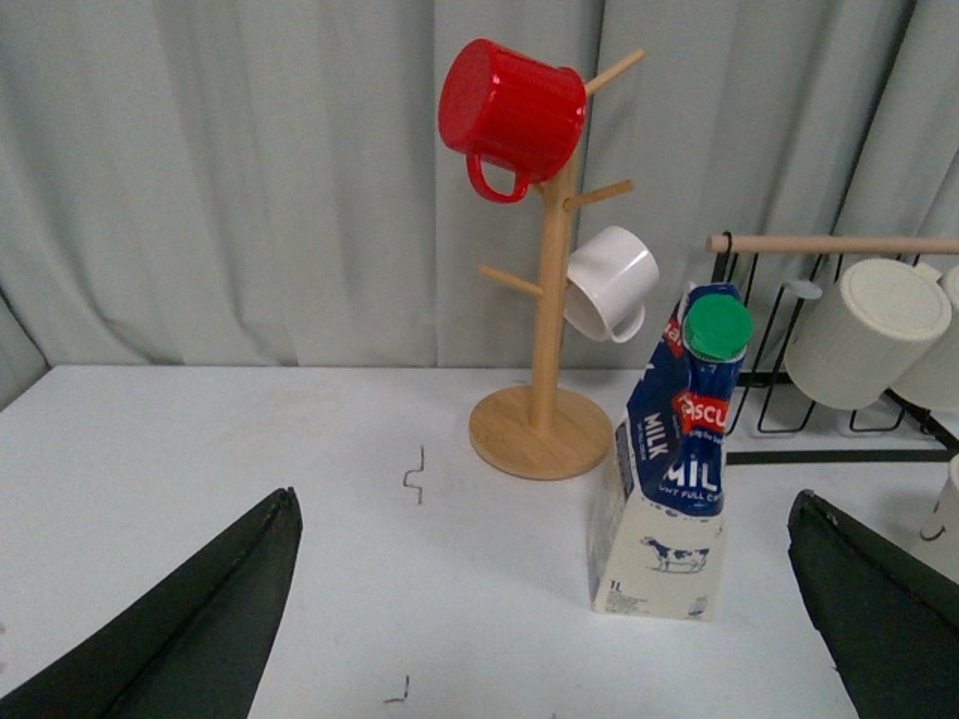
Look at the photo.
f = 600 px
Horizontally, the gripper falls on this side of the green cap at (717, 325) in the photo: left
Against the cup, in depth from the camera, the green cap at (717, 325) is closer.
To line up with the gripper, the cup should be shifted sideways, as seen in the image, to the left.
